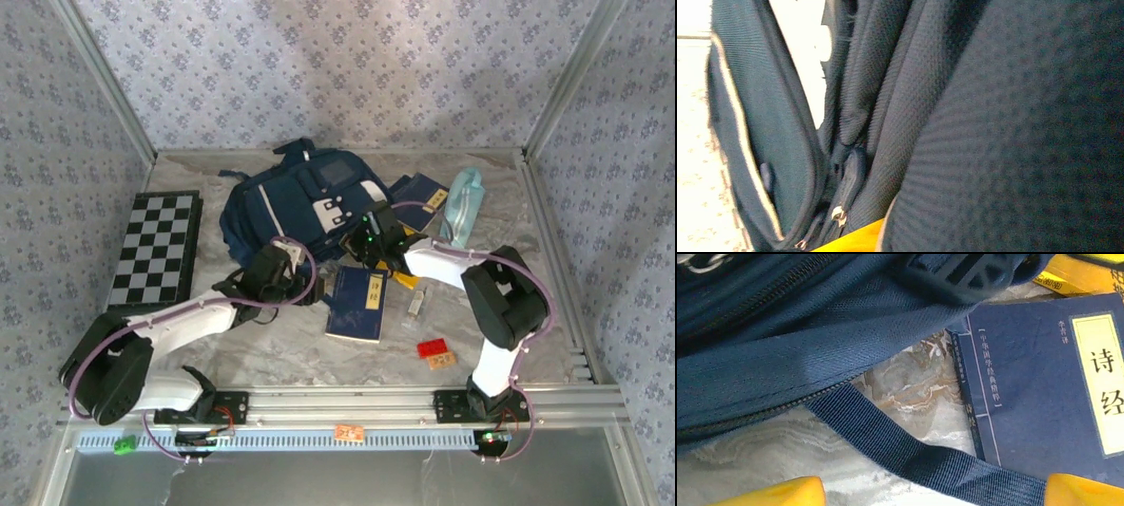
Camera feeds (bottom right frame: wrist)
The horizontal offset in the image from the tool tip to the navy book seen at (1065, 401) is 8.7 centimeters right.
